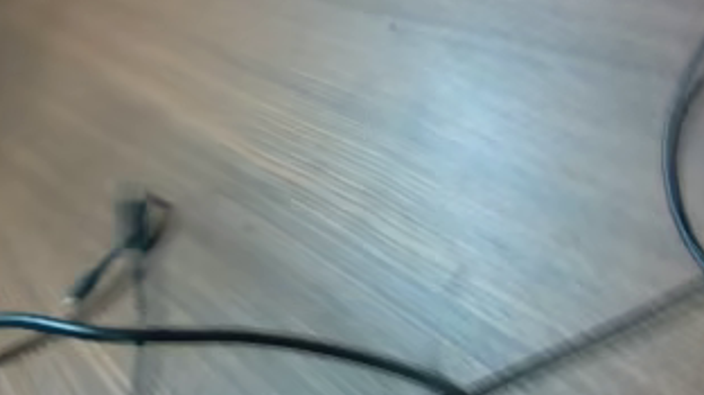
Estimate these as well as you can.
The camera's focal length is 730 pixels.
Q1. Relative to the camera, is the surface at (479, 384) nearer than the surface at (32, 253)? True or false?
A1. true

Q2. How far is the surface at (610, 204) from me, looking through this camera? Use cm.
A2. about 28.1 cm

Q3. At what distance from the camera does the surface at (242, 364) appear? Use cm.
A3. about 35.3 cm

